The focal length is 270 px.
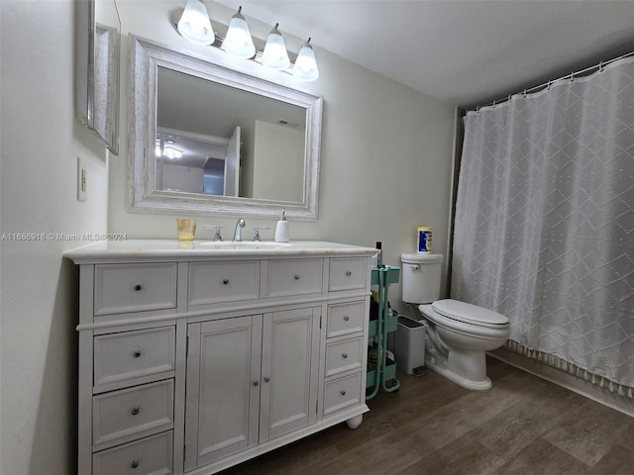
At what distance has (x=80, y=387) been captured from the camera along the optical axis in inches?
32.6

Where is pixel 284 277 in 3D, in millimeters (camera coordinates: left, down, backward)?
(137, 170, -1164)

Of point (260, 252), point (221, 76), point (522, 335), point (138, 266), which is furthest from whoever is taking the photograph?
point (522, 335)

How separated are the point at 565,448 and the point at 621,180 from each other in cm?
147

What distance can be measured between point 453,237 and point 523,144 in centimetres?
88

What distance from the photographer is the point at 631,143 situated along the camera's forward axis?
153 centimetres

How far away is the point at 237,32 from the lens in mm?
1365

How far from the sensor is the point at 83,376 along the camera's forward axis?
83 centimetres

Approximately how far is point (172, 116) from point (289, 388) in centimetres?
141

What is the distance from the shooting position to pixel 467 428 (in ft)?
4.74

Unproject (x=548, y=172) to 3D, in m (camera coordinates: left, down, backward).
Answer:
(-1.55, -0.44, -1.84)

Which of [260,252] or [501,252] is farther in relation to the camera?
[501,252]

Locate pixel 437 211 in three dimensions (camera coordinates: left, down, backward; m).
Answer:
(-1.06, -0.23, -2.42)

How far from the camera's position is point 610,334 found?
5.21 feet

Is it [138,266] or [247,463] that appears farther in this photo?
[247,463]

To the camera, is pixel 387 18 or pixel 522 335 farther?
pixel 522 335

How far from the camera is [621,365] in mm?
1563

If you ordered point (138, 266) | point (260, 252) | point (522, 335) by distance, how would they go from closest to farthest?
point (138, 266)
point (260, 252)
point (522, 335)

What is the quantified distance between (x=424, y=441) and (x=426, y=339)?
917 millimetres

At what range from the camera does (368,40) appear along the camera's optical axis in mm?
1651

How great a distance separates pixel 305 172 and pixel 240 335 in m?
1.06

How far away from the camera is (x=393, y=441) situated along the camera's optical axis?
1337mm

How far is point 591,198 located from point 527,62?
3.19 ft
